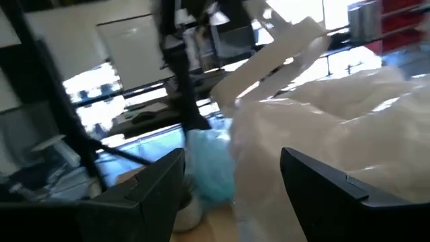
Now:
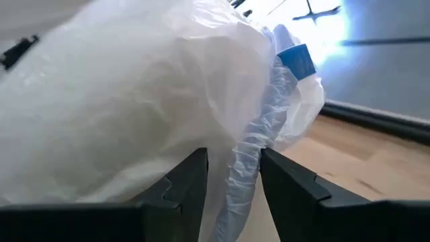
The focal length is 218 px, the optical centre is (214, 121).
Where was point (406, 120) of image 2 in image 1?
out of view
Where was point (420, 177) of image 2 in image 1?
out of view
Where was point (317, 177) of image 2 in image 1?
on the gripper
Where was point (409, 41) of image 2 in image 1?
out of view
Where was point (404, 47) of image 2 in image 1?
out of view
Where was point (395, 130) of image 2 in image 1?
out of view
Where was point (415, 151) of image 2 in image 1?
out of view
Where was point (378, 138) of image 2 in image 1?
out of view
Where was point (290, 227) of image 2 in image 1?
on the gripper
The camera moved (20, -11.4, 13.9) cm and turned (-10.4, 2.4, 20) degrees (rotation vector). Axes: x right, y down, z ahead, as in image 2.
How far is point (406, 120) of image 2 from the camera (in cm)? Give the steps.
Match in image 1: out of view, so can't triangulate
Depth ~ 30.9 cm
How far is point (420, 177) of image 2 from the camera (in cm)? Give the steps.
Match in image 1: out of view, so can't triangulate
Depth ~ 26.1 cm
